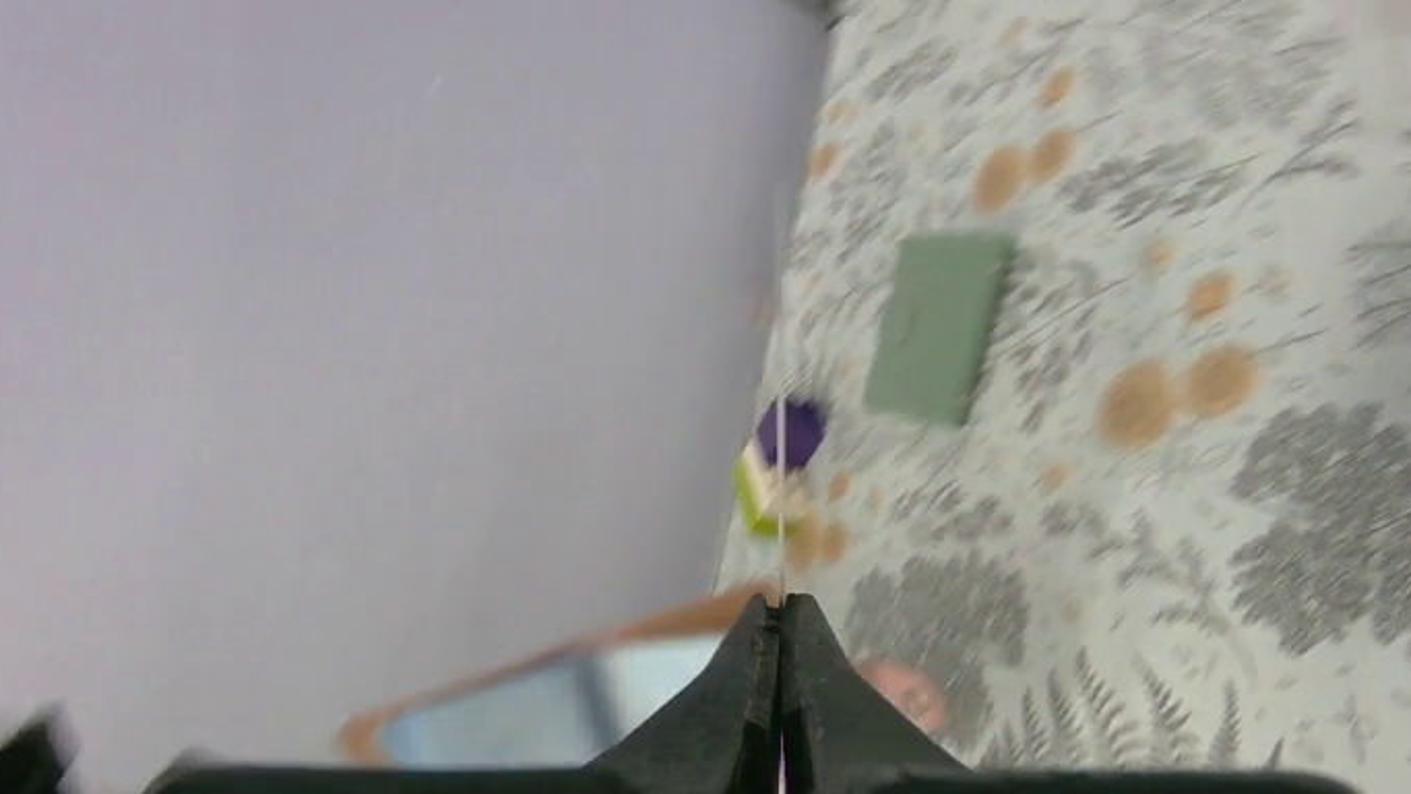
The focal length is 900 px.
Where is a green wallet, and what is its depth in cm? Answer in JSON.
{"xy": [951, 267], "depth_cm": 49.7}
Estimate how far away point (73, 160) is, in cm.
57.3
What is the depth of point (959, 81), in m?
0.552
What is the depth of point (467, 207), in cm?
68.8
